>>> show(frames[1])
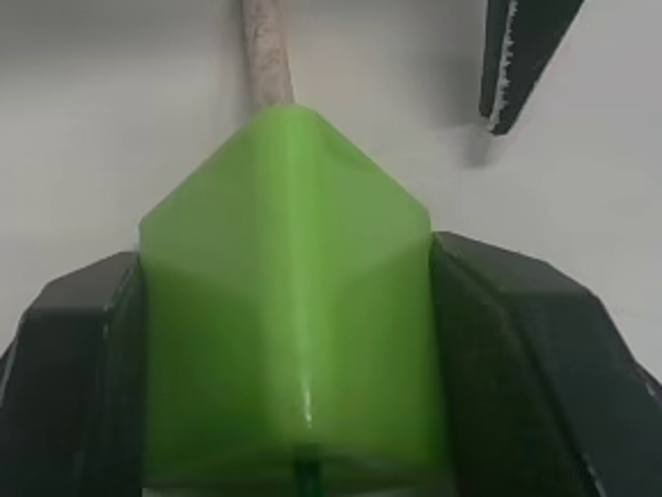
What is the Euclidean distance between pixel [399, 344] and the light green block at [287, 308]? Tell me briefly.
Pixel [399, 344] and the light green block at [287, 308] are 1.3 cm apart.
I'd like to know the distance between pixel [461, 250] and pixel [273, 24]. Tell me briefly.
Pixel [461, 250] and pixel [273, 24] sit about 4.7 cm from each other.
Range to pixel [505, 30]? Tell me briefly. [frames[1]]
The distance from the camera to pixel [505, 30] is 10.4 cm.
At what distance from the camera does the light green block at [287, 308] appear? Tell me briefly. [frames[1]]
The estimated depth of the light green block at [287, 308] from the camera is 7.8 cm.
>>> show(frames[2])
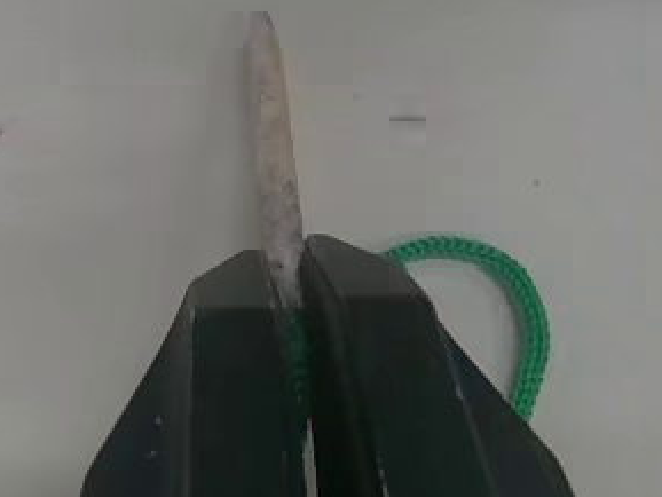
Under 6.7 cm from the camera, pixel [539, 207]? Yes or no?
no
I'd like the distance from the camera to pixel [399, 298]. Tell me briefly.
Along the camera's viewing axis, pixel [399, 298] is 7.9 cm out.
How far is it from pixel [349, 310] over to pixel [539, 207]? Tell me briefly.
The distance from pixel [349, 310] to pixel [539, 207] is 5.1 cm.
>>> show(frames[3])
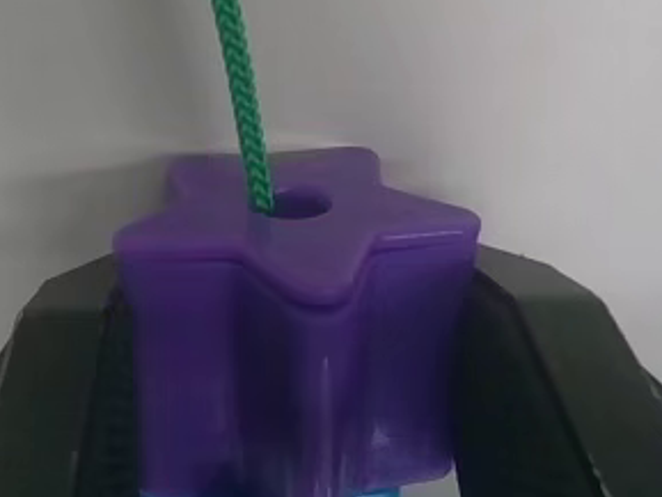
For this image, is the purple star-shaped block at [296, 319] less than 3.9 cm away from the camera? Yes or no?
no
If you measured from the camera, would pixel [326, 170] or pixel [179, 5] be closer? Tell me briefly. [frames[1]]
Pixel [326, 170] and pixel [179, 5] differ in depth, and the closer of them is pixel [326, 170].
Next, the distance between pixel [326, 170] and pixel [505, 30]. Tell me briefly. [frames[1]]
Pixel [505, 30] lies at a distance from pixel [326, 170] of about 3.1 cm.
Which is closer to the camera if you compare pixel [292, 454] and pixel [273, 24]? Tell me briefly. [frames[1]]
Comparing how far pixel [292, 454] and pixel [273, 24] are from the camera, the nearer is pixel [292, 454].
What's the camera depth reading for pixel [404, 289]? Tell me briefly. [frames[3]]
From the lens, pixel [404, 289] is about 8.4 cm away.
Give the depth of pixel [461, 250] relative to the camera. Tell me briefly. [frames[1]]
Seen from the camera, pixel [461, 250] lies at a depth of 9.2 cm.
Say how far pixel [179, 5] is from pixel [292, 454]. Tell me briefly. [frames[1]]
Straight-line distance, pixel [179, 5] to pixel [292, 454]: 7.1 cm.
